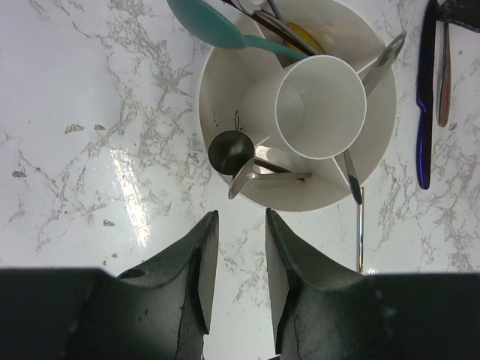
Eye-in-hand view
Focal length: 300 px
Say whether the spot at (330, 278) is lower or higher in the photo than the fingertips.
lower

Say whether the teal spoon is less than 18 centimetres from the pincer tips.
yes

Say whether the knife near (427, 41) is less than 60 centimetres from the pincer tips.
yes

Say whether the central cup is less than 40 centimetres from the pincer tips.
yes

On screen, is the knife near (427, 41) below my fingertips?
no

